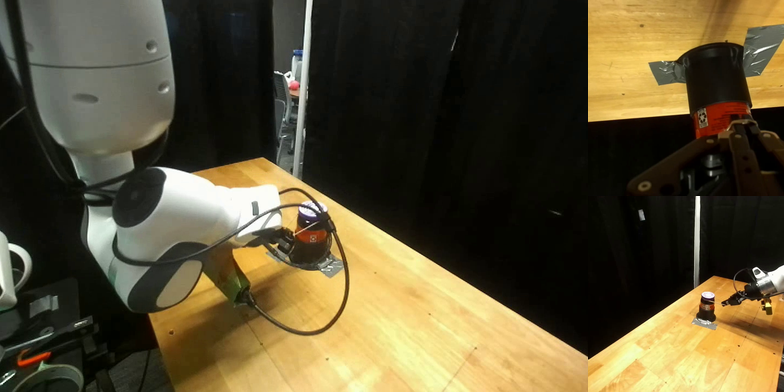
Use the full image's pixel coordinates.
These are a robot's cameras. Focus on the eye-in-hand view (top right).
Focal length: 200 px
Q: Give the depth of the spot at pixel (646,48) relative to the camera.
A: Around 23 centimetres.
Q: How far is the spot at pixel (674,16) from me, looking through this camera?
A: Close to 18 centimetres.
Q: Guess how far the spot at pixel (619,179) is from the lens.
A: It's roughly 61 centimetres from the lens.
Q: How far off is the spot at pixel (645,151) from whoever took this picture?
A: It's roughly 64 centimetres from the lens.
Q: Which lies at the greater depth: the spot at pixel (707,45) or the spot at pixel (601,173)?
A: The spot at pixel (601,173) is farther.
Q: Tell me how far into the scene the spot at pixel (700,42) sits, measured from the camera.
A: The depth is 22 centimetres.
